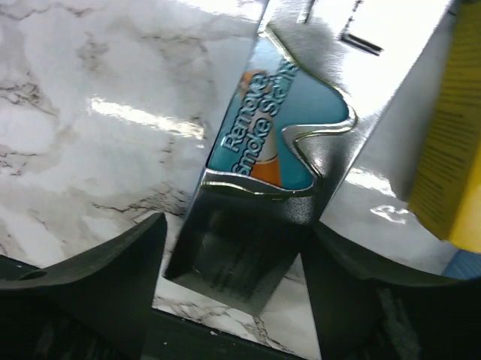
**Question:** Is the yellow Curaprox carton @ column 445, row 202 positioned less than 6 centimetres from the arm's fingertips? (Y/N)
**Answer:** N

